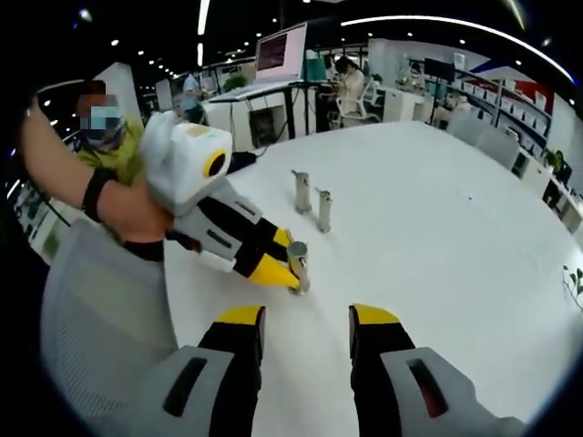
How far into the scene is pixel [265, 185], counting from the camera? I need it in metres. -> 0.377 m
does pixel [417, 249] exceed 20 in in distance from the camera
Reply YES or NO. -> NO
